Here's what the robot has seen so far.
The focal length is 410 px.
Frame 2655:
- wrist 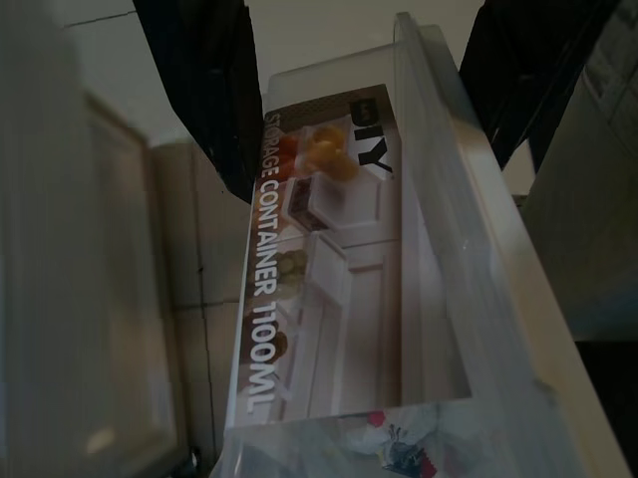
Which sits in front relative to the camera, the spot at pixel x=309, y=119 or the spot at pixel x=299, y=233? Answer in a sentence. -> Of the spot at pixel x=309, y=119 and the spot at pixel x=299, y=233, the lower depth value goes to the spot at pixel x=299, y=233.
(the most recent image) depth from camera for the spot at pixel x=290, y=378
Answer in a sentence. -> The spot at pixel x=290, y=378 appears at a camera distance of 74 mm.
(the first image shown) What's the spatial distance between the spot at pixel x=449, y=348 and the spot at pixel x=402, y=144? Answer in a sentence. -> The Euclidean distance from the spot at pixel x=449, y=348 to the spot at pixel x=402, y=144 measures 51 mm.
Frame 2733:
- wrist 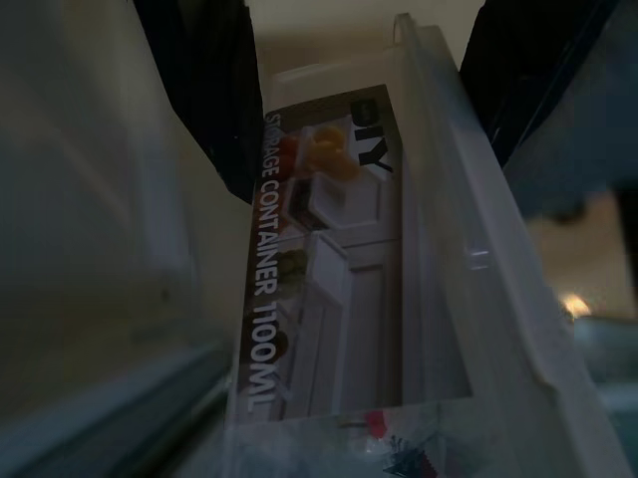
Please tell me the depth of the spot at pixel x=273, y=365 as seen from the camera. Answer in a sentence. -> The spot at pixel x=273, y=365 is at a depth of 71 mm.
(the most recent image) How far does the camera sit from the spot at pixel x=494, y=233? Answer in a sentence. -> The depth at the spot at pixel x=494, y=233 is 68 mm.
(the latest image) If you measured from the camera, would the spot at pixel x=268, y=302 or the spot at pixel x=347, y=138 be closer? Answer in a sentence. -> Comparing how far the spot at pixel x=268, y=302 and the spot at pixel x=347, y=138 are from the camera, the nearer is the spot at pixel x=268, y=302.
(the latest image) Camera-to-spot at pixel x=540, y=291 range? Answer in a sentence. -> Looking through the camera, the spot at pixel x=540, y=291 is about 64 mm away.
